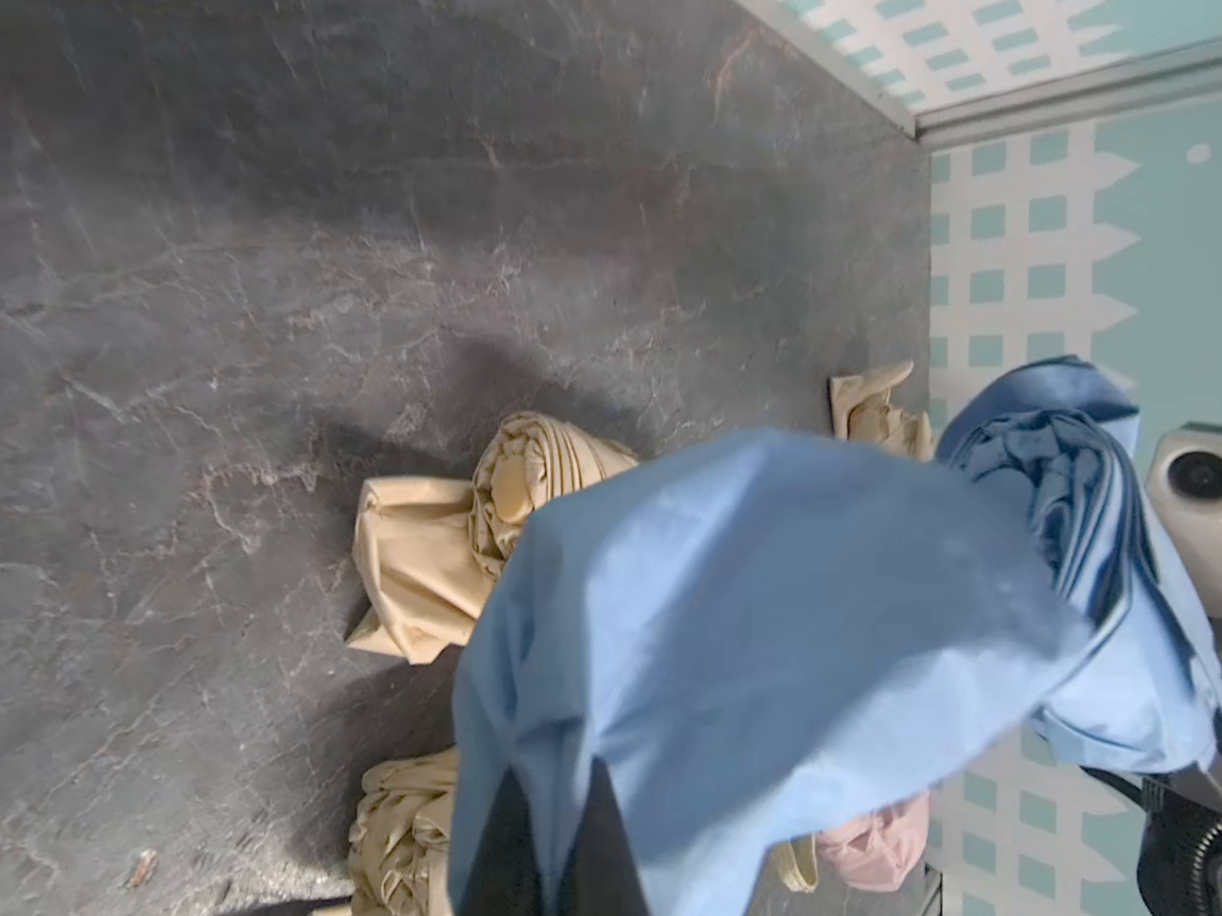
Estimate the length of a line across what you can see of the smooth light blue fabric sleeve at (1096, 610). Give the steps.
Actual size ≈ 12.3 cm
Opposite edges: (1014, 371), (1152, 771)
Size in pixels = √((1152 - 1014)² + (771 - 371)²) = 423 px
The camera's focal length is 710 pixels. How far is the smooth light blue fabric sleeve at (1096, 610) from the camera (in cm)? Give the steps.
Distance from the camera = focal length × actual size / size in pixels = 710 × 12.3 / 423 = 20.6 cm
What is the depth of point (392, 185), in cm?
24.6
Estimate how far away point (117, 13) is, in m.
0.18
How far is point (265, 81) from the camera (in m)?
0.21
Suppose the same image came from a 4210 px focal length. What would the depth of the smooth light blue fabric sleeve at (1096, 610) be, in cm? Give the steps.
Distance from the camera = focal length × actual size / size in pixels = 4210 × 12.3 / 423 = 122.4 cm
